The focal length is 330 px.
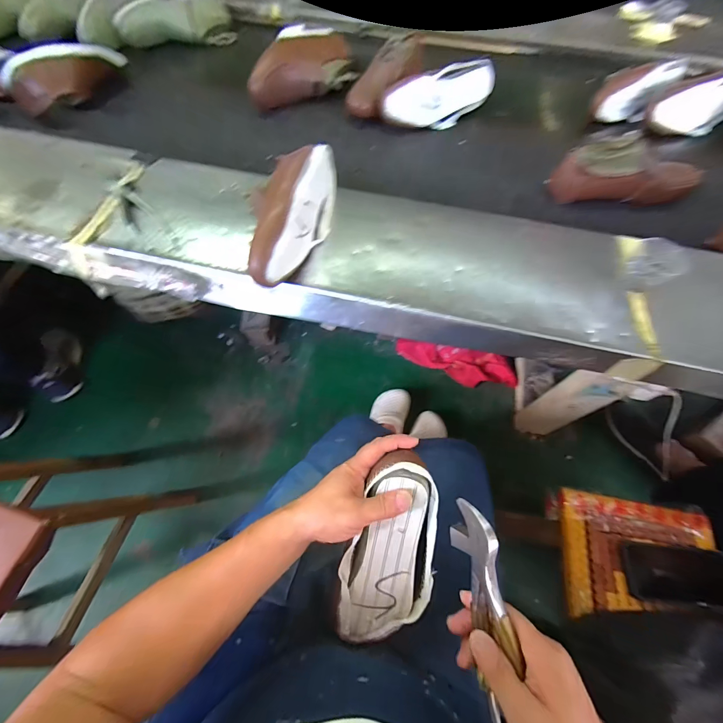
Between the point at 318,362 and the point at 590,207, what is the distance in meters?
0.877

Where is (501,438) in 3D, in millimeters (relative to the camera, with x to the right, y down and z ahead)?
(501, 276, 1177)

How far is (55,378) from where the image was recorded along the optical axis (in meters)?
1.047

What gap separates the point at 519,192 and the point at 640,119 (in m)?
0.407

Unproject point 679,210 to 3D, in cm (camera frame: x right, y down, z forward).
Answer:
(57.6, -27.4, 59.8)

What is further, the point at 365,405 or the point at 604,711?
the point at 365,405

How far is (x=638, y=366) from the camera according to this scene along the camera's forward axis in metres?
0.434

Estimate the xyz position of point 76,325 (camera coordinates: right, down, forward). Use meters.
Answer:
(-1.035, -0.132, 1.199)

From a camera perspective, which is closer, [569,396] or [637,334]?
[637,334]

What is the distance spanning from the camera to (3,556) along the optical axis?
1.562 feet

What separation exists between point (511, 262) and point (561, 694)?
47.3cm

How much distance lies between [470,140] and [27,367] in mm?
1390

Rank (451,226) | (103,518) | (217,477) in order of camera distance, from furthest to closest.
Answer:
(217,477)
(103,518)
(451,226)

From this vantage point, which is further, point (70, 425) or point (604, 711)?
point (70, 425)

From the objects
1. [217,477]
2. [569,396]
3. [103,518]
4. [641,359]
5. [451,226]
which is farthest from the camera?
[217,477]

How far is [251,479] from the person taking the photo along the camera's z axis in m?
1.015

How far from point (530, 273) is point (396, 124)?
1.526ft

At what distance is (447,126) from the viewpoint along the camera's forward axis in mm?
718

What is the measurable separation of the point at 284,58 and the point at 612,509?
42.50 inches

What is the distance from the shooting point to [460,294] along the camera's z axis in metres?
0.471

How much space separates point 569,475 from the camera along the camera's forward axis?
1.073 m

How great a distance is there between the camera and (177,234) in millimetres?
527

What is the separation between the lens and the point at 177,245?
1.712 ft
